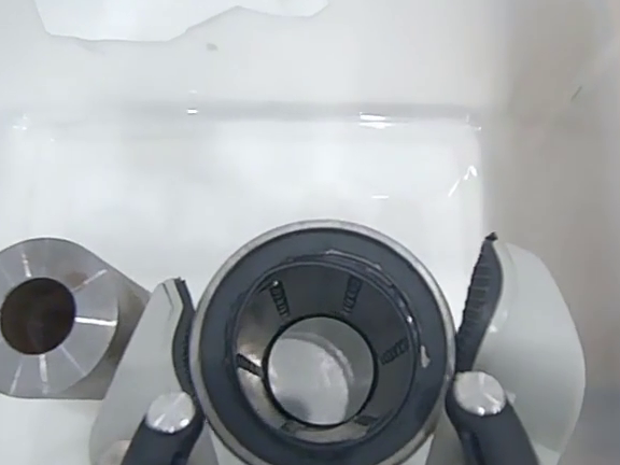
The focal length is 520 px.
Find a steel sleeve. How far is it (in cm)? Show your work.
Pixel: (39, 319)
Edges: (10, 396), (78, 246)
Apparent size = √((78 - 10)² + (396 - 246)²) = 165 px
True size ≈ 3.8 cm
Distance from the camera = focal length · true size / apparent size = 520 · 3.8 / 165 = 12.0 cm
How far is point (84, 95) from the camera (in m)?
0.181
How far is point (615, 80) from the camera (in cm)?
11.2
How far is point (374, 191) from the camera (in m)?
0.184
